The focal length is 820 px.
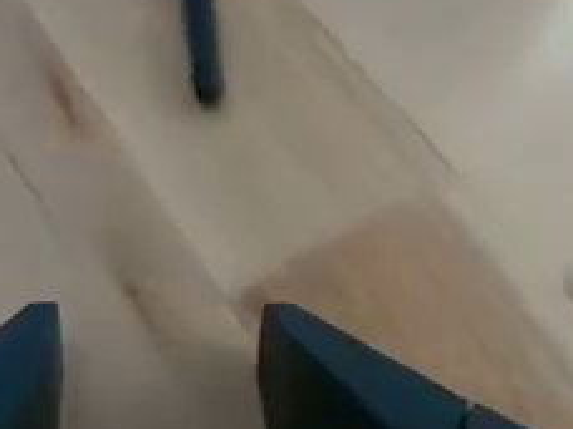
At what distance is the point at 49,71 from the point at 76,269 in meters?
0.04

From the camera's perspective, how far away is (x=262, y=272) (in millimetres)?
122

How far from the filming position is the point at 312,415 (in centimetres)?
9.0

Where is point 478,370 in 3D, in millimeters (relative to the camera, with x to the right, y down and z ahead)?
(25, 21, 121)

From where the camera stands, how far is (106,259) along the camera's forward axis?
0.12m

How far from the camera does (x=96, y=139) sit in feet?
0.42

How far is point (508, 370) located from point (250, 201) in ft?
0.14

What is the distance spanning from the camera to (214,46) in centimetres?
14.1

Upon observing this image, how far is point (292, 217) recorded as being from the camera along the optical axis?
12.8 cm

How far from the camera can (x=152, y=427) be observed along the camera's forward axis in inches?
4.20

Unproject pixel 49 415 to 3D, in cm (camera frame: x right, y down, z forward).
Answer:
(-2.6, 2.2, 8.6)

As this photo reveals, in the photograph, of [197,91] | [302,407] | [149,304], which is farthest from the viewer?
[197,91]

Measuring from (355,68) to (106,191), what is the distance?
0.05 m

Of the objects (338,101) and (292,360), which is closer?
(292,360)

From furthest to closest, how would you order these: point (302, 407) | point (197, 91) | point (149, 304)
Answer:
1. point (197, 91)
2. point (149, 304)
3. point (302, 407)

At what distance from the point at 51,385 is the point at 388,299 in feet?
0.18

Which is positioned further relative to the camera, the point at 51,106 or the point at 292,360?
the point at 51,106

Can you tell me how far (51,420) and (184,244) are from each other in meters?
0.04

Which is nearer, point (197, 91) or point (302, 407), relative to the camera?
point (302, 407)

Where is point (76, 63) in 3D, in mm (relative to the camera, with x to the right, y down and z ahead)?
(-35, -26, 134)

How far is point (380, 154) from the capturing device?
0.449 feet

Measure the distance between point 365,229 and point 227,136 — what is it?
2.6 centimetres

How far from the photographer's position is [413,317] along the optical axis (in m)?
0.12
